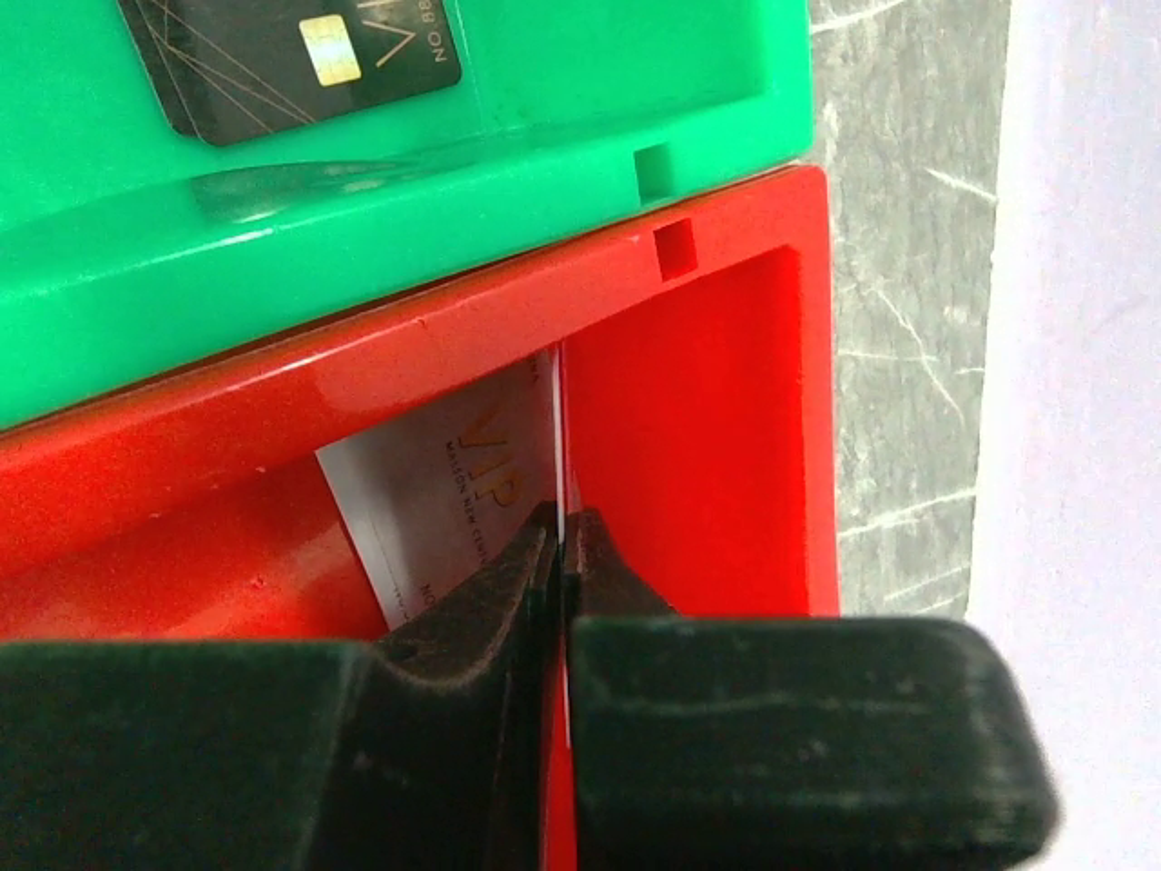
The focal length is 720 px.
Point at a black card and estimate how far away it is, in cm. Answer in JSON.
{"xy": [240, 71], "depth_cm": 12.2}
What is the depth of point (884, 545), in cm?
32.3
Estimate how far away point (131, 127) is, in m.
0.12
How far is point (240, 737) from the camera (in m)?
0.03
